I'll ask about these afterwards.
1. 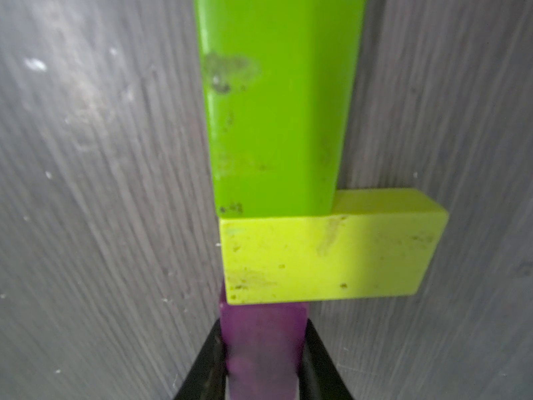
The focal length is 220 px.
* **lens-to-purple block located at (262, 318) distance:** 7.2 cm.
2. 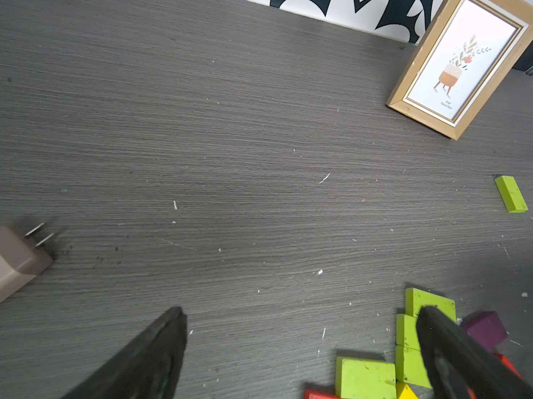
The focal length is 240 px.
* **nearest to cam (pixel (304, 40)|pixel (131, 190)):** Pixel (131, 190).
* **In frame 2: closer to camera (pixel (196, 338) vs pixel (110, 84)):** Pixel (196, 338).
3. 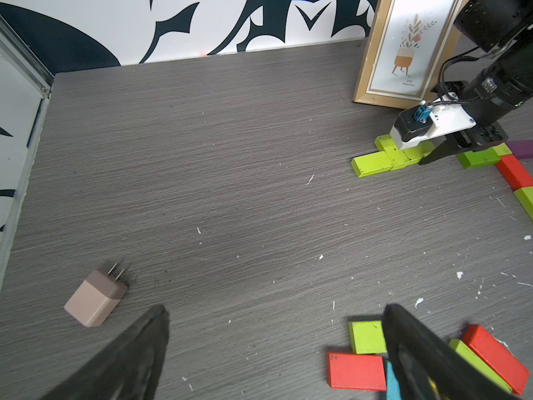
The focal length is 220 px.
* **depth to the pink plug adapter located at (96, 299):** 26.1 cm.
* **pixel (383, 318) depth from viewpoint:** 9.7 cm.
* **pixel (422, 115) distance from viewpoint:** 27.0 cm.
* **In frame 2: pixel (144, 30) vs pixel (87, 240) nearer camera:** Pixel (87, 240).
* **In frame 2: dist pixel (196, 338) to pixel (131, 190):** 15.4 cm.
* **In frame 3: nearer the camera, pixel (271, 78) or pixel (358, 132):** Pixel (358, 132).
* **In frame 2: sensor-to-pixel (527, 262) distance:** 32.6 cm.
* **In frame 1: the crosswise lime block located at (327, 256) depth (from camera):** 6.0 cm.
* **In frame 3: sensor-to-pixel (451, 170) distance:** 36.8 cm.
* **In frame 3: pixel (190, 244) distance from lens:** 31.3 cm.
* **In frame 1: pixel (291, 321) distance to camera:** 7.3 cm.
